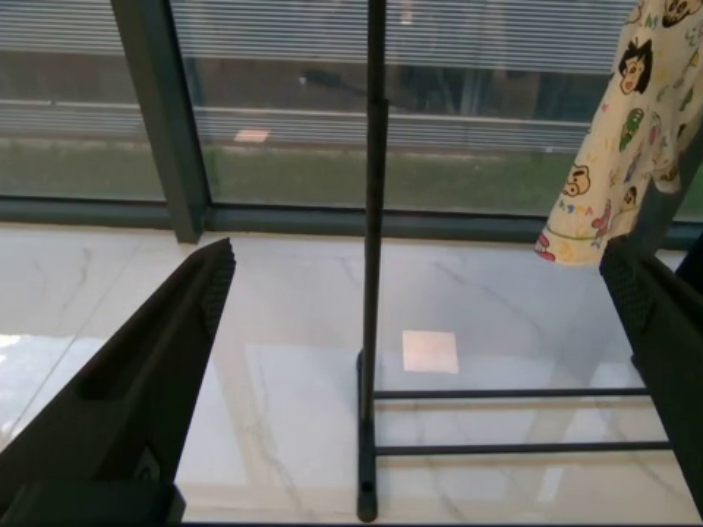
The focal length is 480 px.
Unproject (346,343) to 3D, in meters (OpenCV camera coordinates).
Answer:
(-0.009, 0.198, 1.191)

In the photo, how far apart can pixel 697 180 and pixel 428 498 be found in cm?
121.9

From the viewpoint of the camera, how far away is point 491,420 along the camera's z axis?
1028mm

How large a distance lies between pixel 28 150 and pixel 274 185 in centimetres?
73.5

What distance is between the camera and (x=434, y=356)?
3.792 feet

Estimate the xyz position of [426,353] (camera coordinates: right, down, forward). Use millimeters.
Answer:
(186, 220, 1164)

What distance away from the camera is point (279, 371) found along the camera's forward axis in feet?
3.703

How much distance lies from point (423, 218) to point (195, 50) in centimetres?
80.2

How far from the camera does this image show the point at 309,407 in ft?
3.464

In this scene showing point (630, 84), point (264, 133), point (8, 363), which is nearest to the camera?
point (630, 84)

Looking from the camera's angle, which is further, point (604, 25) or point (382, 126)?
point (604, 25)

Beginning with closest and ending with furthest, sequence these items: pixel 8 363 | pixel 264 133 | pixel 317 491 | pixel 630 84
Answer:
pixel 630 84 → pixel 317 491 → pixel 8 363 → pixel 264 133

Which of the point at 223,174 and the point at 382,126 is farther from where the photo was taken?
the point at 223,174

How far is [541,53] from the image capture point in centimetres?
122.9

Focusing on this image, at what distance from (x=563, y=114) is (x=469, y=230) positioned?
42.7 centimetres

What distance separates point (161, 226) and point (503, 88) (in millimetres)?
1088

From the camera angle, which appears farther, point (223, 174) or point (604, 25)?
point (223, 174)

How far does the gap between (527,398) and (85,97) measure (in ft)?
4.609

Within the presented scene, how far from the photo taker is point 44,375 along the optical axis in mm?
1133

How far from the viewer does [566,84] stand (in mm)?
1274

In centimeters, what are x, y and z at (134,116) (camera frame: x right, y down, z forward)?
(-61.1, -41.6, 139.9)

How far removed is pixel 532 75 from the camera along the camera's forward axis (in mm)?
1266

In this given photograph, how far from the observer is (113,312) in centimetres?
127.4
